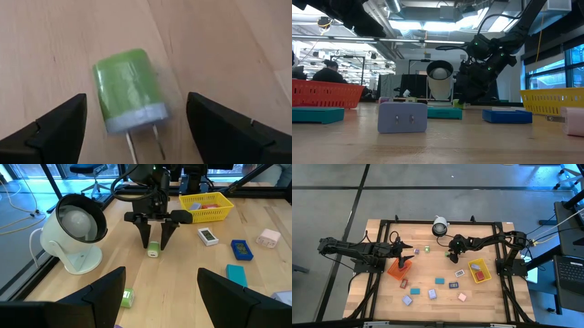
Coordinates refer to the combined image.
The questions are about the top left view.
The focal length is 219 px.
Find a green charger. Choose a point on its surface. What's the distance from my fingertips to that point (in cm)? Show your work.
Where the fingertips would meet: pixel (139, 102), depth ~ 10.9 cm
Green charger: pixel (126, 97), depth ~ 9.4 cm
Ahead = object depth - fingertip depth = 9.4 - 10.9 = -1.5 cm
Right of the fingertips ~ -0.7 cm
Down from the fingertips ~ -0.5 cm
Total distance = sqrt(ahead**2 + right**2 + down**2) = sqrt((-1.5)**2 + (-0.7)**2 + (-0.5)**2) = 1.7 cm
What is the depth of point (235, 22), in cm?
12.3
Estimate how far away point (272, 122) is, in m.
0.10
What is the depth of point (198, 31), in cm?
12.7
